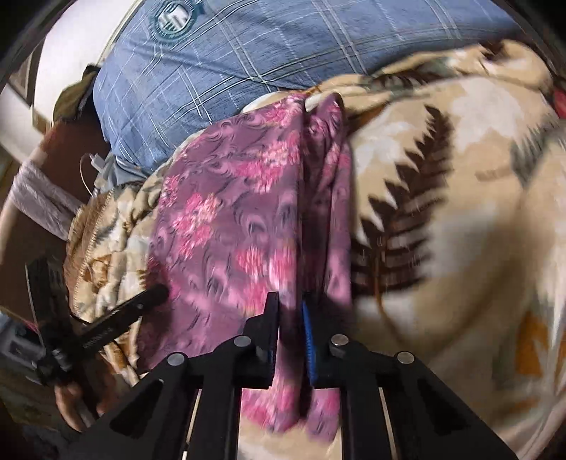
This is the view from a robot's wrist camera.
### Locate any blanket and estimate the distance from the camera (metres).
(x=460, y=212), 0.113 m

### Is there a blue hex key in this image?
nope

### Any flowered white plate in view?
nope

